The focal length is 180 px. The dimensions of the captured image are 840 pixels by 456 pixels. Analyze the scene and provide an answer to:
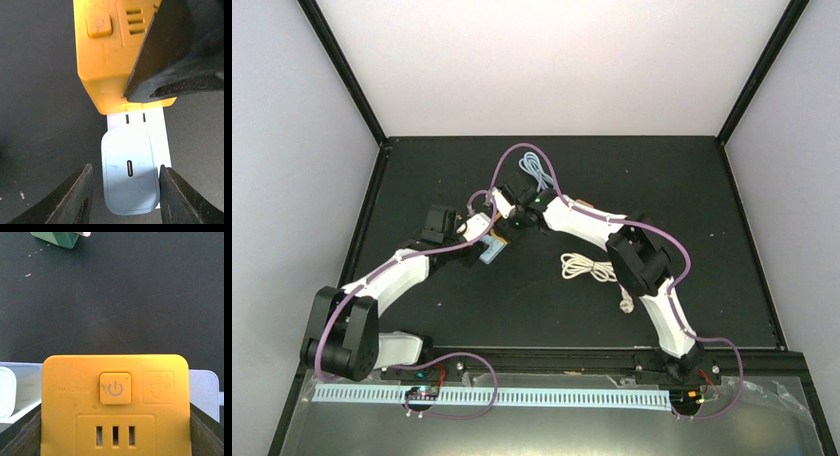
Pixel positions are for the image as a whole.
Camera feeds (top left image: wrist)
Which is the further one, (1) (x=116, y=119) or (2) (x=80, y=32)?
(1) (x=116, y=119)

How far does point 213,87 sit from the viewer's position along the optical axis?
7.7 cm

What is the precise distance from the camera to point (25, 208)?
0.163 meters

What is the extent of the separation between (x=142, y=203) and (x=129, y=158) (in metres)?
0.022

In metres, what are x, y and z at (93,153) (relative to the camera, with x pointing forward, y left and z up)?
(0.166, 0.016, -0.037)

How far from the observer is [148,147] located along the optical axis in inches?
3.66

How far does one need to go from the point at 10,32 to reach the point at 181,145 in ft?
0.727

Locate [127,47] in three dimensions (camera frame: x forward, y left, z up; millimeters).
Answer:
(89, -8, 31)

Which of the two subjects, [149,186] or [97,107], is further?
[97,107]

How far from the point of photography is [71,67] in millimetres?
192

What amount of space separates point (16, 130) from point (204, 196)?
7.11 inches

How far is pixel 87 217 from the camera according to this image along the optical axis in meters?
0.089

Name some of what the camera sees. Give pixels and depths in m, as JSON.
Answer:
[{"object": "dark table", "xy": [22, 93], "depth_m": 0.193}, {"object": "yellow socket block", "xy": [106, 56], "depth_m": 0.089}, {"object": "white plug", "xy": [129, 175], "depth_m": 0.091}]

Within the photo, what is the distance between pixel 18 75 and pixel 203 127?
0.626 ft

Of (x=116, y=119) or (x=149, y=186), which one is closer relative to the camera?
(x=149, y=186)

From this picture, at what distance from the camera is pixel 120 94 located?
106 millimetres

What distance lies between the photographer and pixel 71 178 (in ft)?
0.264

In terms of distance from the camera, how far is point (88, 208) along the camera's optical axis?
3.50 inches
